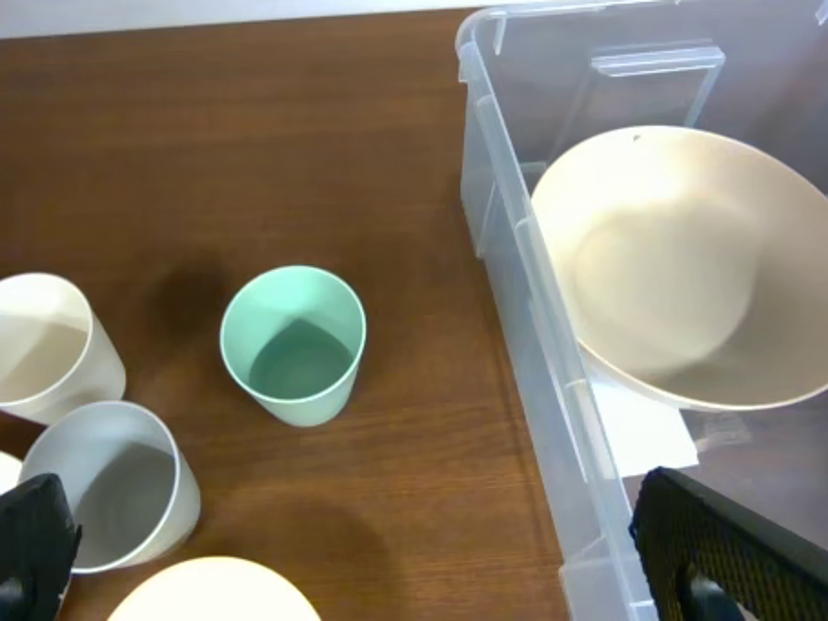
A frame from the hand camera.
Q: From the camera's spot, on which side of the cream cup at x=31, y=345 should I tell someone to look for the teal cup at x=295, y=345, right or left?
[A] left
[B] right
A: B
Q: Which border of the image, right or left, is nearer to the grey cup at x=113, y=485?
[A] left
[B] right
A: A
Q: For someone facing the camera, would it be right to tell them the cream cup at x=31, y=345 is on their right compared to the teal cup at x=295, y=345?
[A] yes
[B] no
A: A
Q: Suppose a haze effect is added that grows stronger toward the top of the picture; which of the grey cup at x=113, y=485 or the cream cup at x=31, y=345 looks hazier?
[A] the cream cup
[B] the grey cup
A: A
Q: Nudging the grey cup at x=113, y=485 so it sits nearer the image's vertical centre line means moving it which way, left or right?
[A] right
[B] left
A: A
